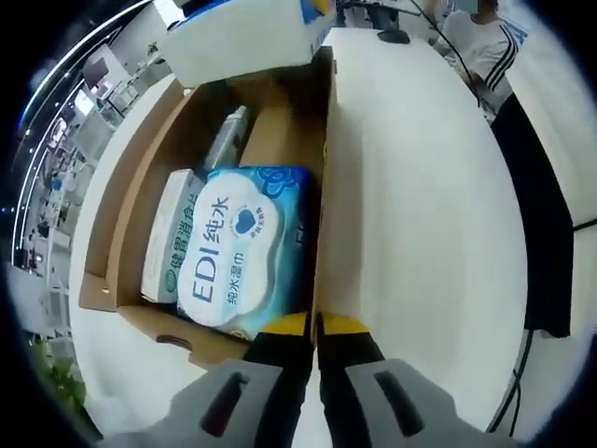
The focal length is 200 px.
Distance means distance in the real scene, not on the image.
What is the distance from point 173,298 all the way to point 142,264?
41 millimetres

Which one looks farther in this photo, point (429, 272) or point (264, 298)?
point (429, 272)

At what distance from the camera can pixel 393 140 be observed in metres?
0.200

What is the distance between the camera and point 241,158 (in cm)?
21.9

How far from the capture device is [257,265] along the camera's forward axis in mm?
114

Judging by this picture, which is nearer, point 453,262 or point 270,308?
point 270,308

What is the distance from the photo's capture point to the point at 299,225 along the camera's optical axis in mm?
135

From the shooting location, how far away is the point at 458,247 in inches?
6.04

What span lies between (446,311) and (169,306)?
0.243 m

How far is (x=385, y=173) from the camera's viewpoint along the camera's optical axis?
0.189 meters

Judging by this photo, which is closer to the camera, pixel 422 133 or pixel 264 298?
pixel 264 298

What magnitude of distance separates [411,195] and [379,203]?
0.120ft

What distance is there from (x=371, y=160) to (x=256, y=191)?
0.429 feet

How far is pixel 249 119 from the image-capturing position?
0.232m

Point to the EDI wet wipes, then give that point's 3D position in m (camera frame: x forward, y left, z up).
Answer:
[245, 246], at (0.118, 0.040, -0.012)

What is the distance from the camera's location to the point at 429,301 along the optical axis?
14.5 centimetres

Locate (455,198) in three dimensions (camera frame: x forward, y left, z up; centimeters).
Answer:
(16.8, -15.7, 3.2)

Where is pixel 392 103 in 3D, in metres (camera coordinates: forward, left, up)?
(0.221, -0.117, 0.176)
